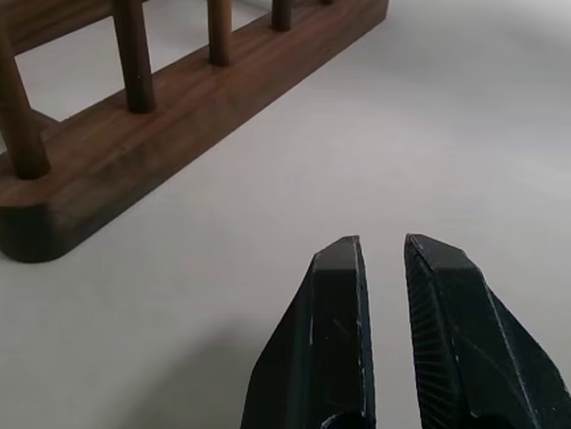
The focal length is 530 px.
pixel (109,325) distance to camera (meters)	0.12
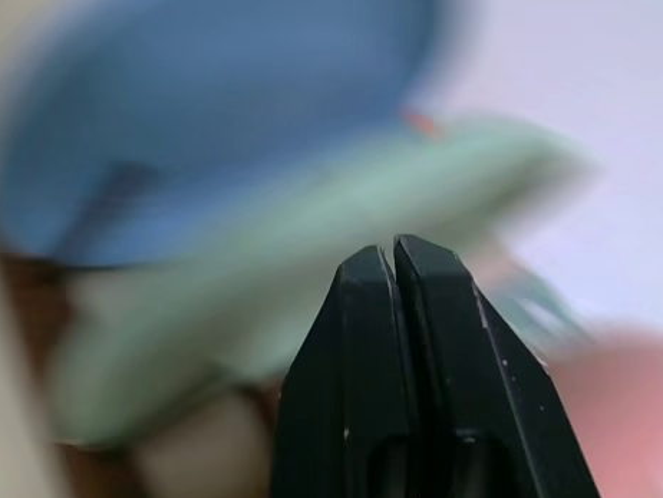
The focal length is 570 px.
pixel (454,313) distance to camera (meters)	0.07
